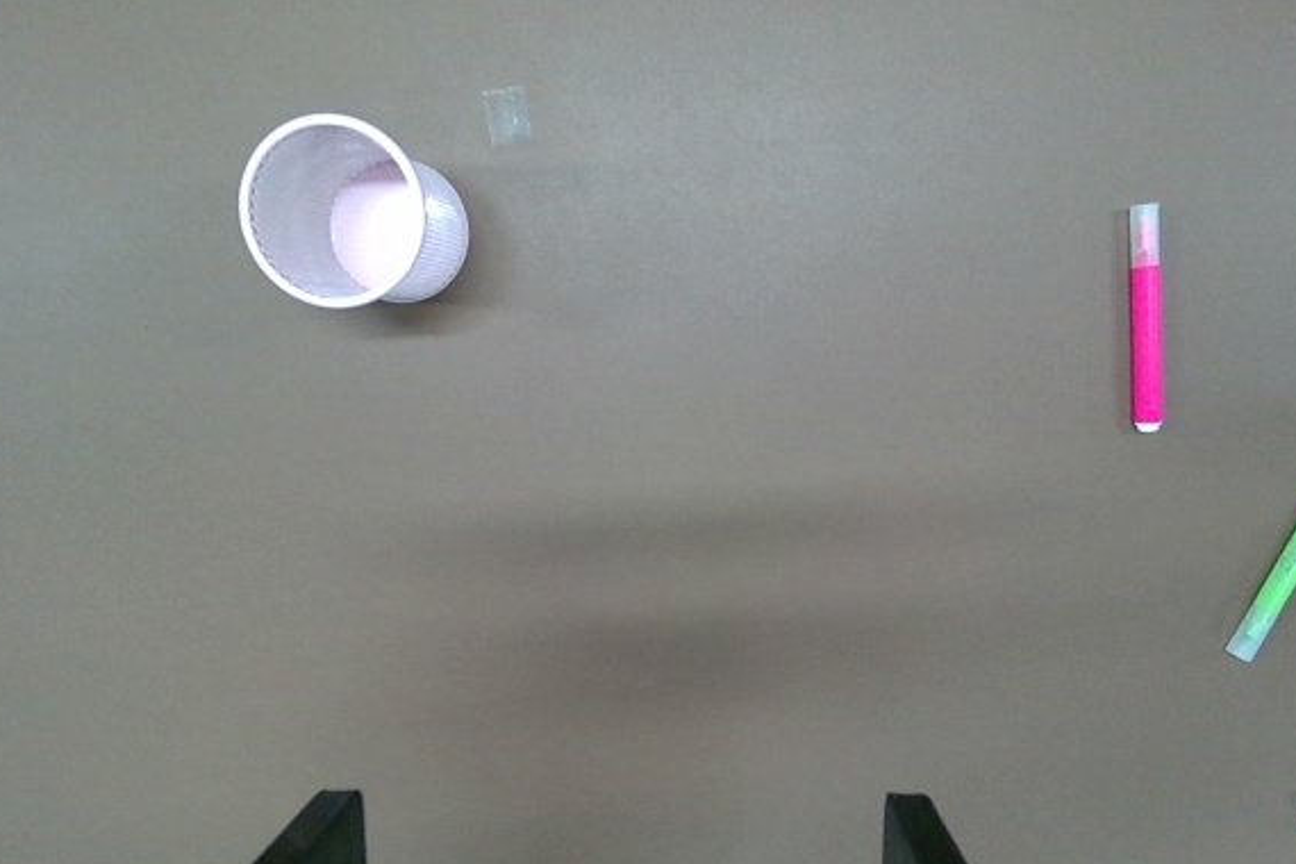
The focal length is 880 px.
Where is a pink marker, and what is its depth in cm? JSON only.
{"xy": [1147, 287], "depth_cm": 50.7}
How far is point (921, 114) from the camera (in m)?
0.498
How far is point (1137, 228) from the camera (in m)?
0.506
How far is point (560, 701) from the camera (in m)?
0.571
